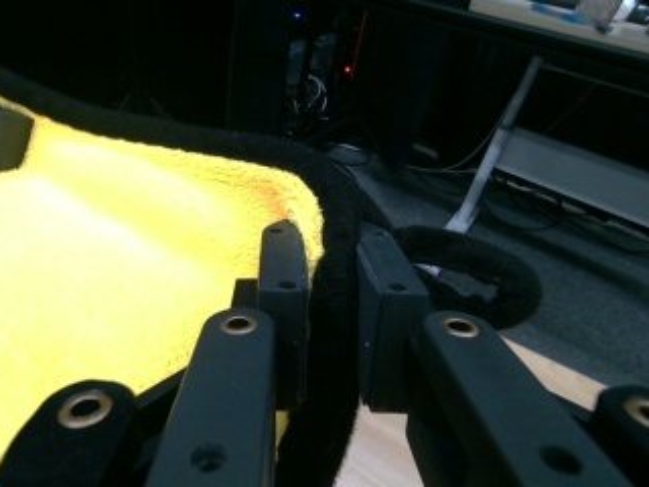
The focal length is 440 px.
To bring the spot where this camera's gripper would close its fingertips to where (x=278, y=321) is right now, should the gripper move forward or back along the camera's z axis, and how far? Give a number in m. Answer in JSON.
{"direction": "back", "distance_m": 0.039}

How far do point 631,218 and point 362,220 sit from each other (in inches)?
60.17

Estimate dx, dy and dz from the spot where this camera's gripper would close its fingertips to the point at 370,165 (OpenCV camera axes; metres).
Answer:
(0.188, -0.333, 1.758)

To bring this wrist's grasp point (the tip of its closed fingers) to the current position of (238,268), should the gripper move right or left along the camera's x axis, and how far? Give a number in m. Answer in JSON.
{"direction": "left", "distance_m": 0.020}

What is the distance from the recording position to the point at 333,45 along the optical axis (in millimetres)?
1722

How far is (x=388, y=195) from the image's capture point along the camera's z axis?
1705 millimetres

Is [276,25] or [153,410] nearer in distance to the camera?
[153,410]

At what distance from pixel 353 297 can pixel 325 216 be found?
0.070 feet

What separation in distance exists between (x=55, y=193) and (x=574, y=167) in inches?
59.17

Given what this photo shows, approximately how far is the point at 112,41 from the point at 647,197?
1.590 metres

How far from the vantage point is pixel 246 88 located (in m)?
1.385

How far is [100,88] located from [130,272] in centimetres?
140.3

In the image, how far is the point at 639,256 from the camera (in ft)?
5.395

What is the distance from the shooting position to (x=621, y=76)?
787mm

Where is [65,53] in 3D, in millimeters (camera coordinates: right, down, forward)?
(-697, -512, 1126)

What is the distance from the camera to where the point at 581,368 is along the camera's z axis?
47.44 inches

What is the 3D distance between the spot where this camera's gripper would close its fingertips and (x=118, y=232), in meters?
0.057

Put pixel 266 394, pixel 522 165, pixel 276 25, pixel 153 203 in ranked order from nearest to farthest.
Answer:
pixel 266 394 → pixel 153 203 → pixel 276 25 → pixel 522 165

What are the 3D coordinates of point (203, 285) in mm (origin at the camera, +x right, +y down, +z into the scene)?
(-28, 10, 101)

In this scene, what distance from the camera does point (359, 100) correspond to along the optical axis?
72.37 inches

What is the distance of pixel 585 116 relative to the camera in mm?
1533

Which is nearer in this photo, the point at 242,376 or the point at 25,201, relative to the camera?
the point at 242,376

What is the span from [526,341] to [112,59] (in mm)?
1429

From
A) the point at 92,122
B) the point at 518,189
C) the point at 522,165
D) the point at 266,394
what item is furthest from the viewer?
the point at 518,189

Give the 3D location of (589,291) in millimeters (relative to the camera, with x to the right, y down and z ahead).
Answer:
(826, 150, 1451)

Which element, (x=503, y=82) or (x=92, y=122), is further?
(x=503, y=82)

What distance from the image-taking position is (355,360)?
3.36 inches
